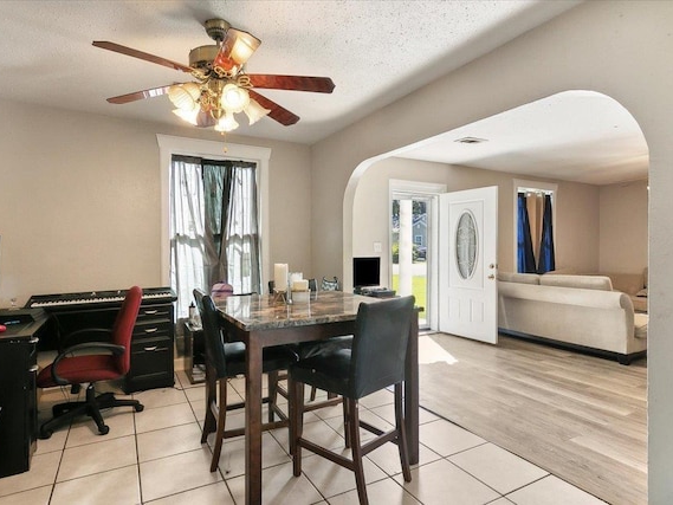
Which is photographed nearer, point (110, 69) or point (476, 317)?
point (110, 69)

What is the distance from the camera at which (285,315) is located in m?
2.02

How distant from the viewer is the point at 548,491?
208cm

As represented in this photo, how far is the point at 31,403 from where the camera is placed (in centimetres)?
233

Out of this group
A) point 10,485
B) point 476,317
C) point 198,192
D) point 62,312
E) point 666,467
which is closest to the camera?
point 666,467

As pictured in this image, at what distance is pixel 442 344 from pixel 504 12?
4004 millimetres

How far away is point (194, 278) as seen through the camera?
14.1ft

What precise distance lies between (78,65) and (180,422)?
2.74 meters

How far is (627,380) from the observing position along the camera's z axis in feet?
12.6

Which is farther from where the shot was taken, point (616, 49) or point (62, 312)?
point (62, 312)

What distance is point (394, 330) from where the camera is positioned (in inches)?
78.5

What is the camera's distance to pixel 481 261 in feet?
17.2

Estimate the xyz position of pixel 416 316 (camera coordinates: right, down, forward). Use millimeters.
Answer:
(517, 414, 2466)

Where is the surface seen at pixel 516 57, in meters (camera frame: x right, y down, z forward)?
(1.11, -1.21, 2.38)

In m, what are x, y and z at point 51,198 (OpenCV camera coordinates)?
(-2.72, -0.52, 3.52)

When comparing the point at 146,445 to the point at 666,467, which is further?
the point at 146,445

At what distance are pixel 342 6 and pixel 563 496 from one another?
2888 millimetres

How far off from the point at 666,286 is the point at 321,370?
1651 millimetres

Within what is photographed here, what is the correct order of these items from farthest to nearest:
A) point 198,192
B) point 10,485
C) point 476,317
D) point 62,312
point 476,317
point 198,192
point 62,312
point 10,485

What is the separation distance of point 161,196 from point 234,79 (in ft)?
7.72

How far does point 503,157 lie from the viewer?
5.47 meters

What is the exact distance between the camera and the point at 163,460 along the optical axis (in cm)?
233

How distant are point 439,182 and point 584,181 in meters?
3.60
